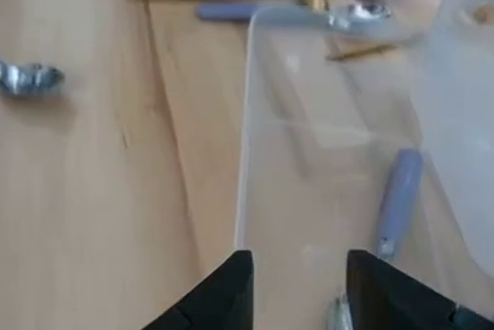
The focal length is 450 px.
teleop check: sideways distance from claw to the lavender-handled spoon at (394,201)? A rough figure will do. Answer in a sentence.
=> It comes to 0.07 meters to the right.
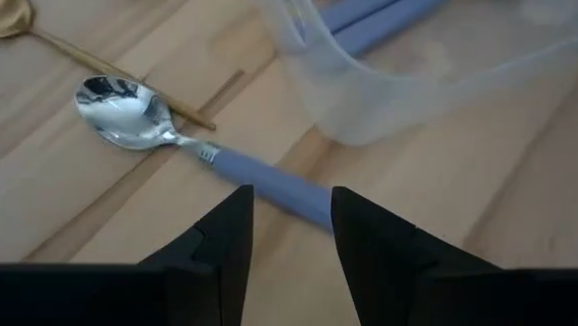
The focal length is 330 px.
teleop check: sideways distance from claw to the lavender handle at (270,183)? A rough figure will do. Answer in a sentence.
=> It comes to 0.01 meters to the left.
